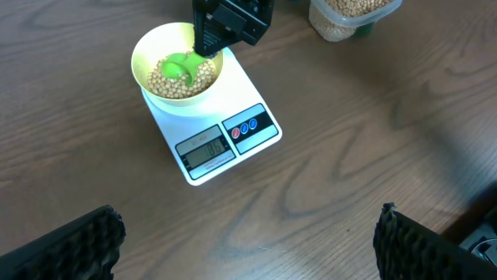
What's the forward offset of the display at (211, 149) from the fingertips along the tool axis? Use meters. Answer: About 0.253 meters
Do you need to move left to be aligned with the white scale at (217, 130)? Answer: Yes
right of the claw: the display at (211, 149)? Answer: No
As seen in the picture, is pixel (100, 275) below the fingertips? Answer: Yes
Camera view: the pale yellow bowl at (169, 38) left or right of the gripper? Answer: Left
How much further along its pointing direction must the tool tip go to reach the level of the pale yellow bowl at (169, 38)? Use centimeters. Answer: About 32.4 centimeters
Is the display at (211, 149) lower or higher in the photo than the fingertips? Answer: Higher
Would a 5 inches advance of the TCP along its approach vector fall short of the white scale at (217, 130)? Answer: Yes
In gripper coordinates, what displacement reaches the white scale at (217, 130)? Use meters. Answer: Left 0.048 meters, down 0.096 meters, forward 0.271 meters
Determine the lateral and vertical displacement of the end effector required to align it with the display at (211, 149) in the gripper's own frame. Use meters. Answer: Left 0.055 meters, down 0.116 meters
